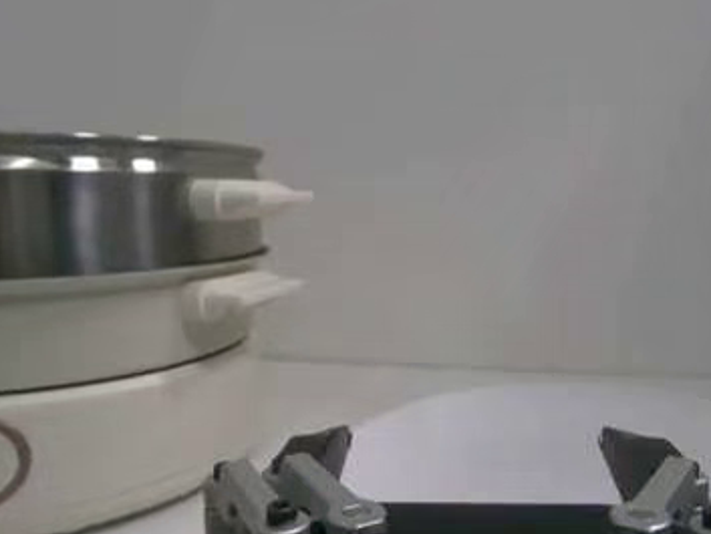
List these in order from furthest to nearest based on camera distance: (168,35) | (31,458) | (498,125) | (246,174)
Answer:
1. (168,35)
2. (498,125)
3. (246,174)
4. (31,458)

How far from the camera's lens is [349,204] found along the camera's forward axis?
728mm

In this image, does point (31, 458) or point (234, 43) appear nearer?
point (31, 458)

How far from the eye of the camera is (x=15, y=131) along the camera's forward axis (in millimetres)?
353

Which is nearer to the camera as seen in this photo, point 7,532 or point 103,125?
point 7,532

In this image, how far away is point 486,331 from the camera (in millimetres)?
704

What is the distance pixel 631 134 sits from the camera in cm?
63.6

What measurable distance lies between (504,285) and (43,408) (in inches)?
18.10

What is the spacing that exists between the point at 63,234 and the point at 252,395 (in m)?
0.182

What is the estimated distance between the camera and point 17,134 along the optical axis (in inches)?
13.88

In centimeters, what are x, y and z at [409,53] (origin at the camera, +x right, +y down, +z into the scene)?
(5.9, -22.1, 68.8)

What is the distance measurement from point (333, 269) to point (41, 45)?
421 millimetres

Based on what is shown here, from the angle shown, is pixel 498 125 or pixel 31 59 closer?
pixel 498 125

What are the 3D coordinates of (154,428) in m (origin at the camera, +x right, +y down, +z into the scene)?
(-0.115, 0.094, 0.398)

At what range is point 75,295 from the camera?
369mm

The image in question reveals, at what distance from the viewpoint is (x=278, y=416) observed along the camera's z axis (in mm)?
587

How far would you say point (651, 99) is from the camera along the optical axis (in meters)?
0.626

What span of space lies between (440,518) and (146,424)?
275 millimetres

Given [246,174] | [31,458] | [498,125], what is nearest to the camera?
[31,458]

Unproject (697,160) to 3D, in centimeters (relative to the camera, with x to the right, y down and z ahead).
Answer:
(34.2, -10.7, 62.1)

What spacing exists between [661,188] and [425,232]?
24.8 cm

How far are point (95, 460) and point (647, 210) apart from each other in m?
0.536

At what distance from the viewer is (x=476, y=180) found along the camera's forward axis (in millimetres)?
685
